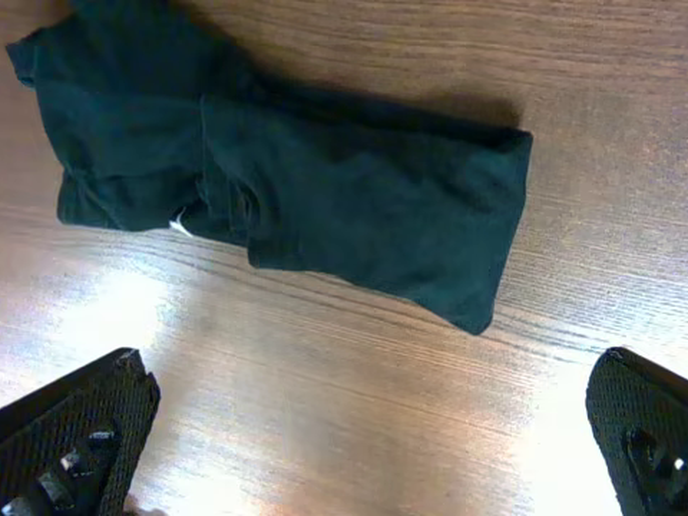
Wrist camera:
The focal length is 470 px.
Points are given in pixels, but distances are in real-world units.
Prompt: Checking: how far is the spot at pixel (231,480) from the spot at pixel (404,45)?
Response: around 40.9 centimeters

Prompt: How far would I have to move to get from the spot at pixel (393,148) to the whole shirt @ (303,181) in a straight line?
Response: around 6.0 centimeters

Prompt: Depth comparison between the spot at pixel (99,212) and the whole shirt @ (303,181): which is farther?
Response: the spot at pixel (99,212)

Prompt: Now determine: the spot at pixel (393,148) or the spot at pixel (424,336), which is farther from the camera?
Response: the spot at pixel (424,336)

